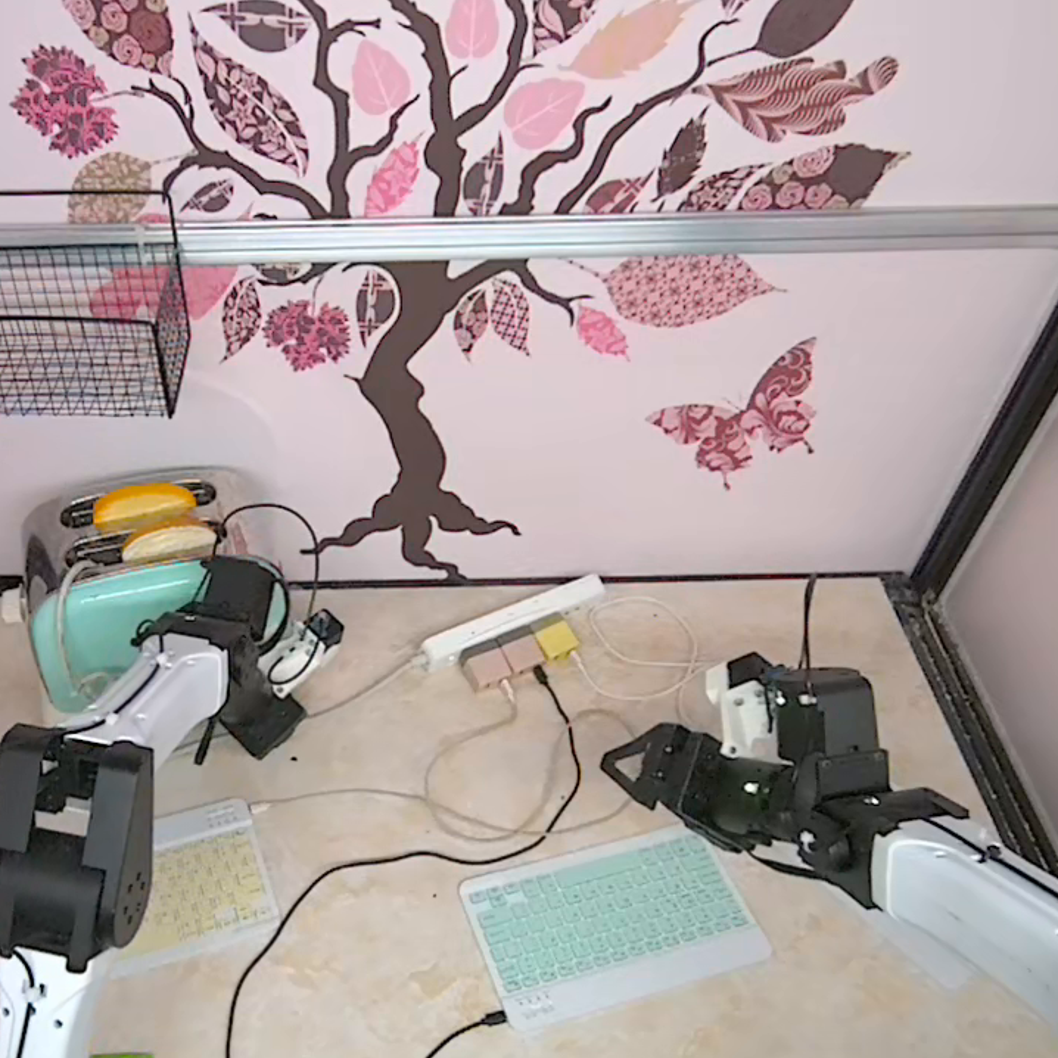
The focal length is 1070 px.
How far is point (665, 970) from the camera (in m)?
0.937
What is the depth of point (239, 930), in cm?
96.1
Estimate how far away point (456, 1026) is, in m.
0.905
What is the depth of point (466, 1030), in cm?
90.2
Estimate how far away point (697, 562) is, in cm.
124.6
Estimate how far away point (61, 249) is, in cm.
92.6
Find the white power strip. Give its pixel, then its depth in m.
(441, 653), 1.130 m
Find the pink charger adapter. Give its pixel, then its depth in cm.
(491, 669), 113.1 cm
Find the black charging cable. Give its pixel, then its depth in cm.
(554, 699), 113.0 cm
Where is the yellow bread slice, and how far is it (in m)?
(136, 506), 1.032 m
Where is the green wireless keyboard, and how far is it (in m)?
(563, 936), 0.954 m
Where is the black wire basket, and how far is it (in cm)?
(39, 304), 95.7 cm
